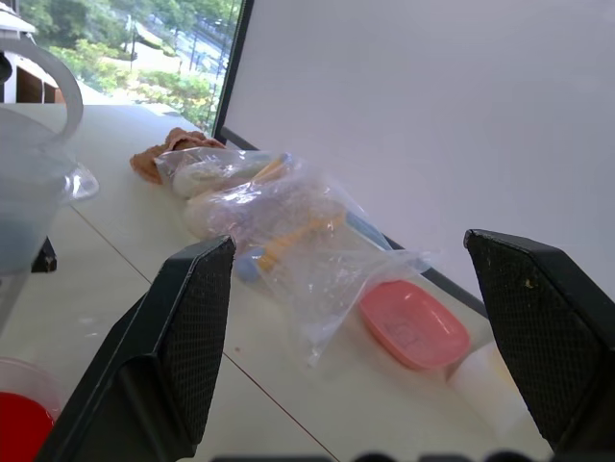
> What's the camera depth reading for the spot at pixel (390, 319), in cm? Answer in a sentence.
Along the camera's viewing axis, the spot at pixel (390, 319) is 49.5 centimetres out.
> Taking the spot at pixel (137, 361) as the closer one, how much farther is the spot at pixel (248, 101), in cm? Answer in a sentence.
Behind the spot at pixel (137, 361), at a greater camera distance, sits the spot at pixel (248, 101), by 81.0 centimetres.
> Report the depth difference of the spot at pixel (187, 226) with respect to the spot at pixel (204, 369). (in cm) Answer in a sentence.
Subtracting the depth of the spot at pixel (204, 369) from that of the spot at pixel (187, 226) gives 43.7 centimetres.
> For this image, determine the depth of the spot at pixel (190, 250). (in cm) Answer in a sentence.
The distance between the lens and the spot at pixel (190, 250) is 8.6 centimetres.
